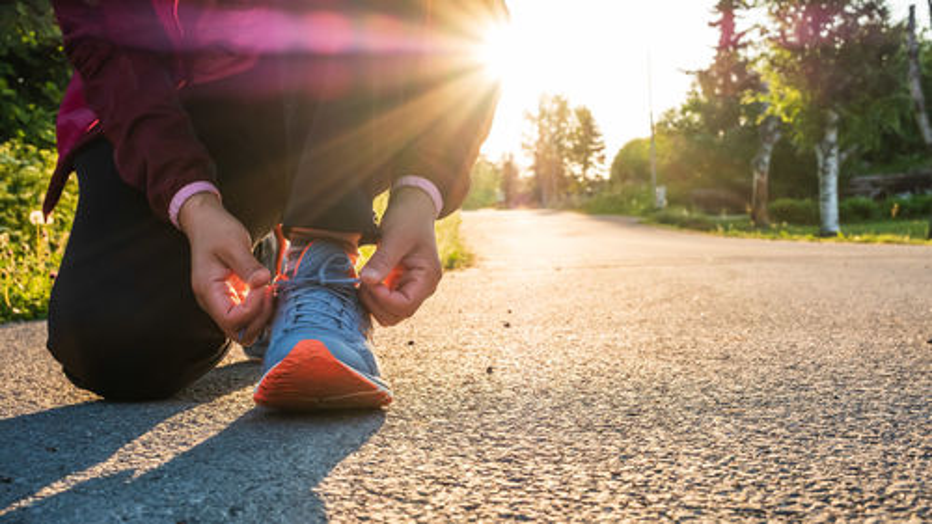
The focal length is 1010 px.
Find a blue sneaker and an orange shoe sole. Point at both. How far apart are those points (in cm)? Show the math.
Blue sneaker: pixel (321, 338), depth ~ 76.5 cm
Orange shoe sole: pixel (317, 383), depth ~ 77.2 cm
Difference across the image ~ 3.5 cm
Depth difference = 77.2 - 76.5 = 0.7 cm
Distance = sqrt(difference across the image**2 + depth difference**2) = sqrt(3.5**2 + 0.7**2) = 3.6 cm
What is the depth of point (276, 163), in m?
1.03
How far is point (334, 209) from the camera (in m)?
0.84
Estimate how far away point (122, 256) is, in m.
0.94
